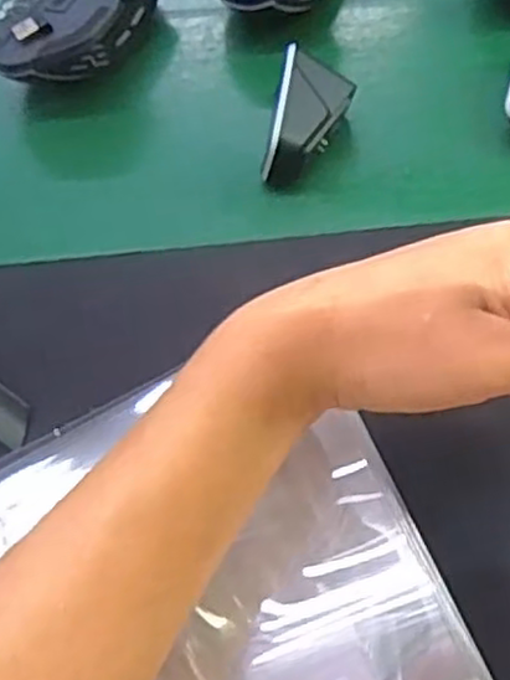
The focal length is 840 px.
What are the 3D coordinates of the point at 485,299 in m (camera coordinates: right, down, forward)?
(0.073, -0.013, 0.258)

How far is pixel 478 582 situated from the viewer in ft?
1.24

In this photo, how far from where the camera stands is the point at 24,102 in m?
0.50

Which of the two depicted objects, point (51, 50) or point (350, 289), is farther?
point (51, 50)

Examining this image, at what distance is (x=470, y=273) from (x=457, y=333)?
2.1cm

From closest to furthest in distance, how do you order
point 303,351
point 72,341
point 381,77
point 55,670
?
point 55,670 → point 303,351 → point 72,341 → point 381,77

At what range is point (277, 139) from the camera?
426 millimetres

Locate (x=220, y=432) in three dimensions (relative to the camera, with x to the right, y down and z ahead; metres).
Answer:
(-0.010, 0.027, 0.253)

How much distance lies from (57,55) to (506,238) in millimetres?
291

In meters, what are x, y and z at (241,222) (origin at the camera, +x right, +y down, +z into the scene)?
(-0.007, -0.063, 0.448)

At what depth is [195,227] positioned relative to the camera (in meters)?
0.45

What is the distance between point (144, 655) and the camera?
24.9 centimetres

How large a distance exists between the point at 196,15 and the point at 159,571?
38.0 cm

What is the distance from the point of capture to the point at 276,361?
0.26 meters

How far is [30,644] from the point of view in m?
0.23

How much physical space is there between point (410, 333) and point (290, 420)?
4.6cm

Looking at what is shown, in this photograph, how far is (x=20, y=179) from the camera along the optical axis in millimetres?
475

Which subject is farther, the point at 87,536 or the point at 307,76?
the point at 307,76

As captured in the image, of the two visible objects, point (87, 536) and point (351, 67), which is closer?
point (87, 536)

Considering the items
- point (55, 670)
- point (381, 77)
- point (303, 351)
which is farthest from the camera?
point (381, 77)

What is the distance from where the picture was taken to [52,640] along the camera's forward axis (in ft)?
0.77

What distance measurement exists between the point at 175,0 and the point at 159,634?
15.75 inches

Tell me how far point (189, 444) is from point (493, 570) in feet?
0.65
